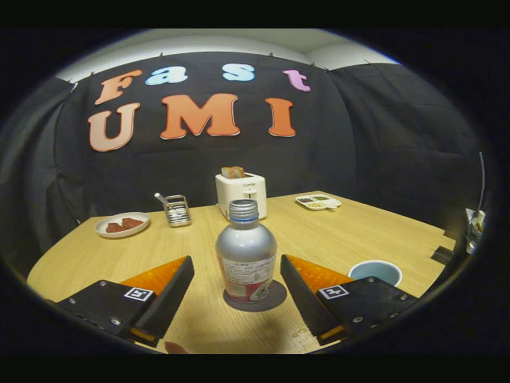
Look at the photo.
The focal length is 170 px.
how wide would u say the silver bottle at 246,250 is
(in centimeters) approximately 5.9 centimeters
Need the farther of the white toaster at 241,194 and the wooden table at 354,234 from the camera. the white toaster
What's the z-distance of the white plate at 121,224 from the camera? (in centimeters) approximately 47.3 centimeters
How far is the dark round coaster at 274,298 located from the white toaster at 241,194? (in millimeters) approximately 323 millimeters
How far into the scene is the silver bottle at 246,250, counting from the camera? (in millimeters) approximately 152 millimeters
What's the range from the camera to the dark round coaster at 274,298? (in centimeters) approximately 18.7 centimeters
